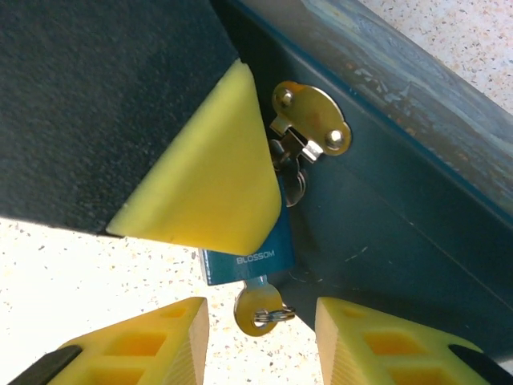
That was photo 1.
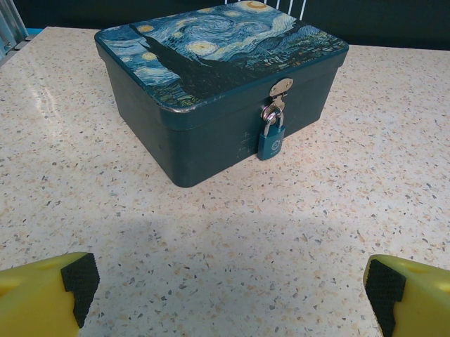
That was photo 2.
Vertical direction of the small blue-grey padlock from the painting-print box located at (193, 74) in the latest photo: down
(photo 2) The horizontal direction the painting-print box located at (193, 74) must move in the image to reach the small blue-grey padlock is right.
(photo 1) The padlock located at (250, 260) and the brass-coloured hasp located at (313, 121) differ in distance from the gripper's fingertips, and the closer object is the padlock.
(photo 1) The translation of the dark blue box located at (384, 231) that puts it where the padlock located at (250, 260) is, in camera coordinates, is 3.3cm left, 0.7cm down and 0.1cm back.
